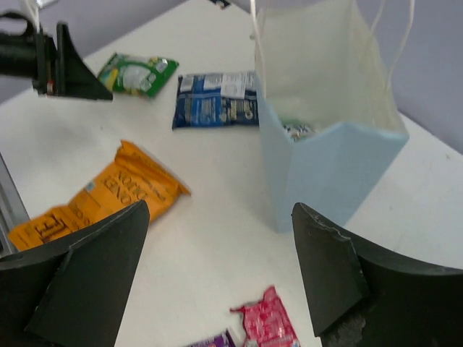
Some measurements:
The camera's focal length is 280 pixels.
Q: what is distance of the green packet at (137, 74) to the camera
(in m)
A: 0.646 m
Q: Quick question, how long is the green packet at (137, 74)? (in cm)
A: 17.2 cm
